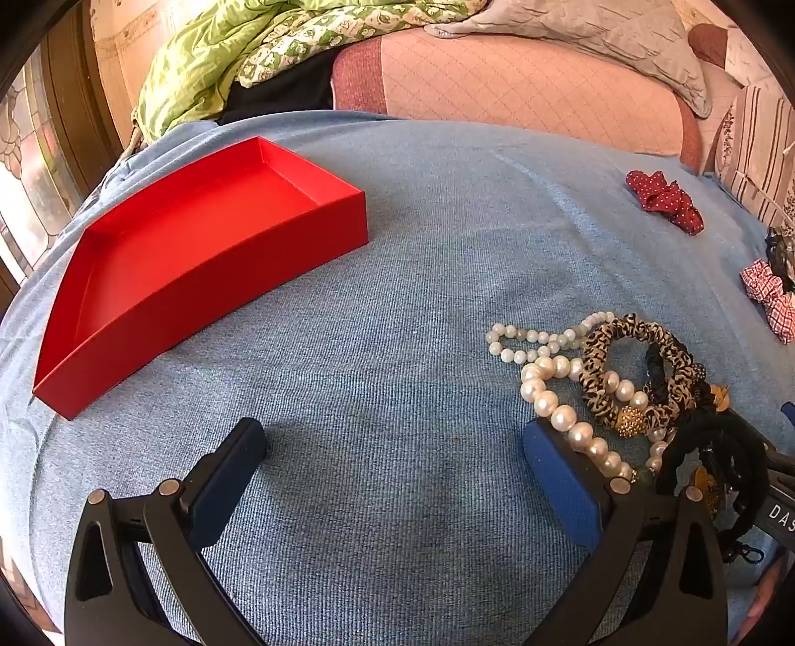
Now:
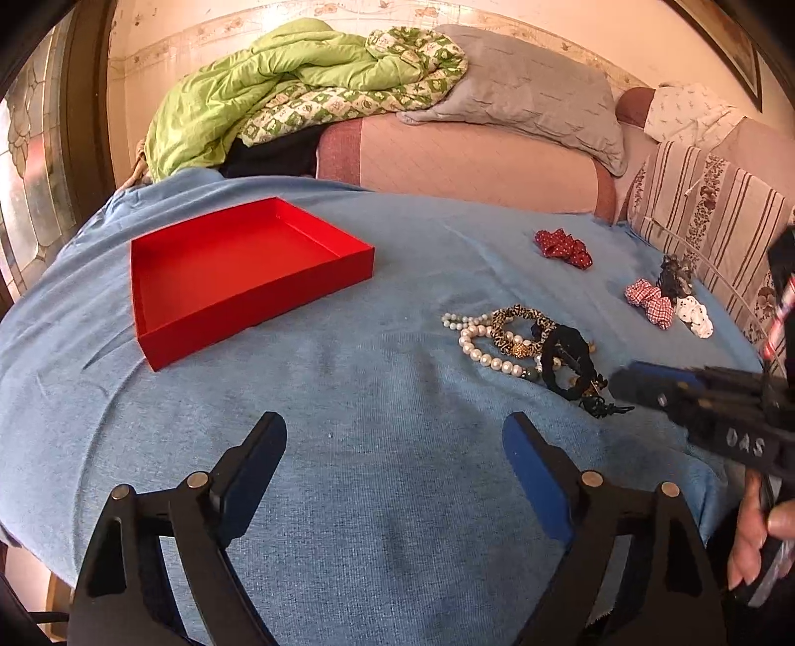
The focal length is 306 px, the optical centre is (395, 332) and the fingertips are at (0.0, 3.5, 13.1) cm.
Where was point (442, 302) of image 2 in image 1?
[489, 295]
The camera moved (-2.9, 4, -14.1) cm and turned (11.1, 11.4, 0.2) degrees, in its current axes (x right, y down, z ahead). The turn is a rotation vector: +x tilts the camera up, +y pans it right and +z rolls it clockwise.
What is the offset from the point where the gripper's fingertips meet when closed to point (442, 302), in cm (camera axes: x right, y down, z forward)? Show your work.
In image 1: (489, 295)
Lens distortion: small
Corrected for the turn = (489, 295) rotated by (-11.1, -11.4, -0.2) degrees = (425, 355)
Shift in y = 355 − 302 = 53 px
Pixels from centre = 355 − 332 = 23 px
Depth = (focal length × move down − pixels from centre × move ahead) ÷ shift = (306 × 4 − 23 × (-14.1)) ÷ 53 = (1224 − (-324.3)) ÷ 53 = 1548.3 ÷ 53 = 29.2 cm
Right of the camera = (x − centre x) × depth ÷ focal length = (442 − 395) × 29.2 ÷ 306 = 4.5 cm
Down from the camera = (y − centre y) × depth ÷ focal length = (302 − 332) × 29.2 ÷ 306 = -2.9 cm
Offset = (right, down, depth) − fingertips = (4.5, -2.9, 29.2) − (0.0, 3.5, 13.1) = (4.5, -6.4, 16.1) cm
If I closed now, would that point be between the fingertips? no
